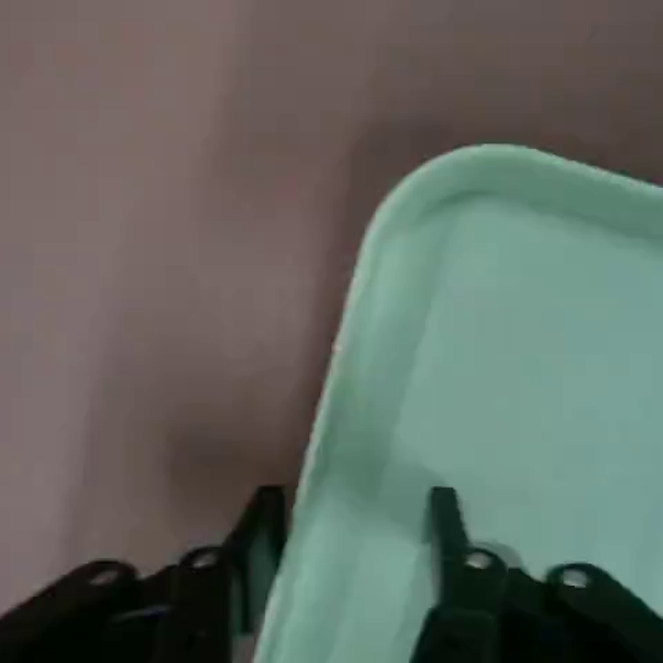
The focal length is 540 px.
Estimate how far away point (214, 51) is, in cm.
14.1
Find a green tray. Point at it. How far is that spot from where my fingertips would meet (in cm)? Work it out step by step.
Where the fingertips would meet: pixel (360, 513), depth: about 15.6 cm
Green tray: pixel (582, 346), depth: about 14.1 cm
Forward = object depth - fingertip depth = 14.1 - 15.6 = -1.5 cm
Right of the fingertips: about 5.9 cm
Down from the fingertips: about -4.9 cm
Distance = sqrt(forward^2 + right^2 + down^2) = sqrt((-1.5)^2 + 5.9^2 + (-4.9)^2) = 7.8 cm
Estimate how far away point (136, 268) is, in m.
0.148
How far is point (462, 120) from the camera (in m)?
0.144
